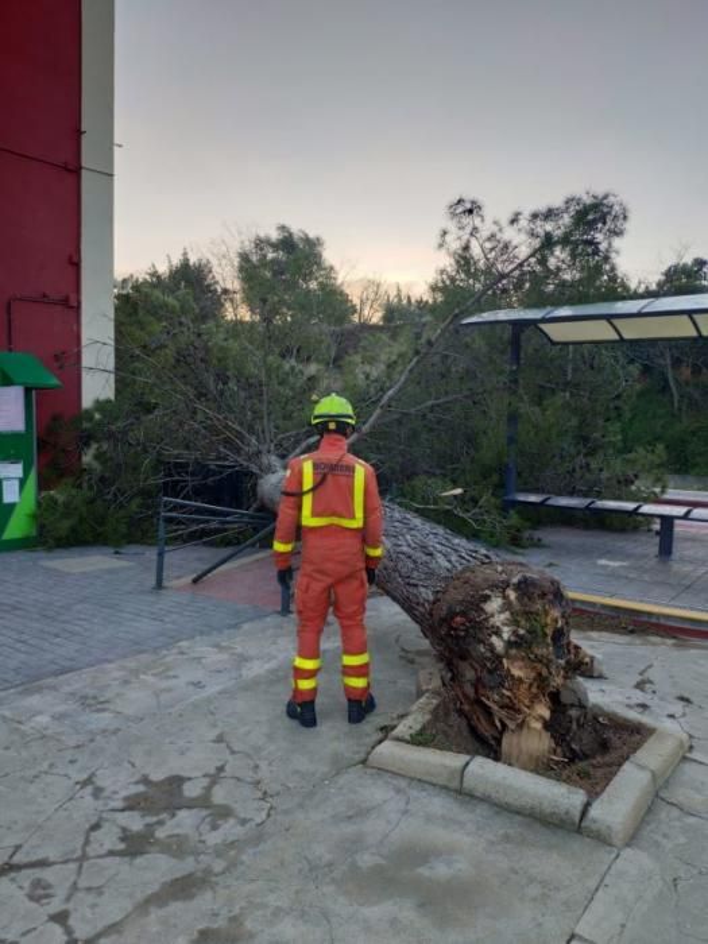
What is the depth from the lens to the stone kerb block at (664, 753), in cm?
338.5
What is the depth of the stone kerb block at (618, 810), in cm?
290.6
